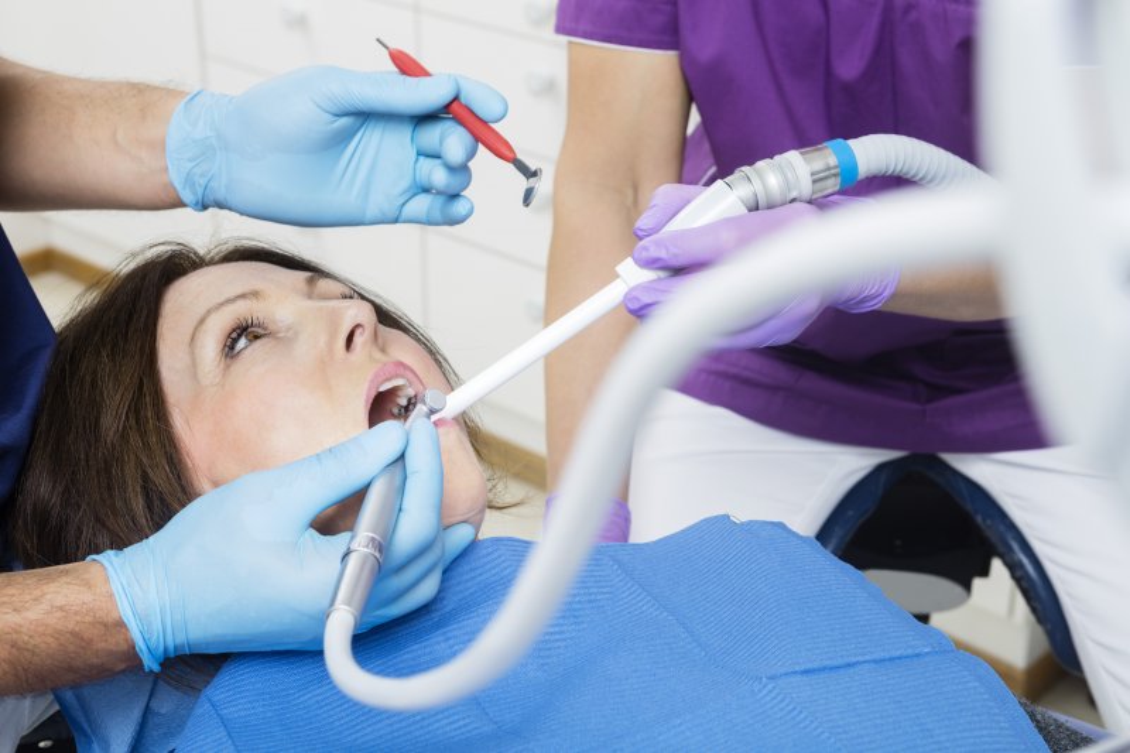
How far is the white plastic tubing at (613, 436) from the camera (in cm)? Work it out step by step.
Edges: (358, 699), (956, 186)
True size: about 25.0 cm
Size in pixels = sqrt((956 - 358)^2 + (699 - 186)^2) = 788 px
Focal length: about 1330 px
Distance = focal length * true size / size in pixels = 1330 * 25.0 / 788 = 42.2 cm
